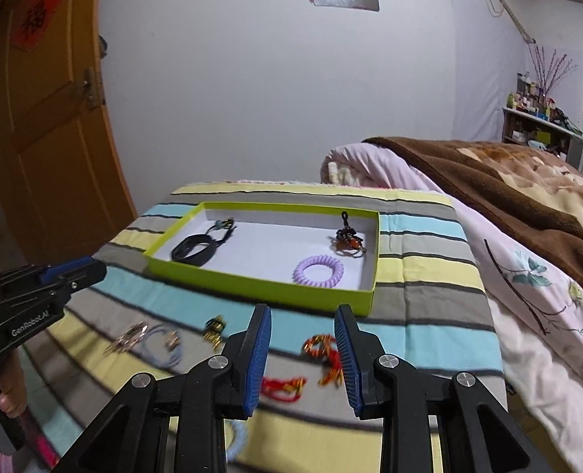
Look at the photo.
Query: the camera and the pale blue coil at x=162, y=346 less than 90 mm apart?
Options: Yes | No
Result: No
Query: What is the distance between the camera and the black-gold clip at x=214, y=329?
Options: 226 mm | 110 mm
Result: 226 mm
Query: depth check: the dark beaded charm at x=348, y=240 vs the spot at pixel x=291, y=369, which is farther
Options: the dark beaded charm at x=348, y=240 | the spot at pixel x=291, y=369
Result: the dark beaded charm at x=348, y=240
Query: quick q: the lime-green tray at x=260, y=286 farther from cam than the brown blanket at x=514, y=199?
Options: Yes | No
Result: No
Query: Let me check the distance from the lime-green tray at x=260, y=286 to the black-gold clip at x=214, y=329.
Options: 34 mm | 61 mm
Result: 61 mm
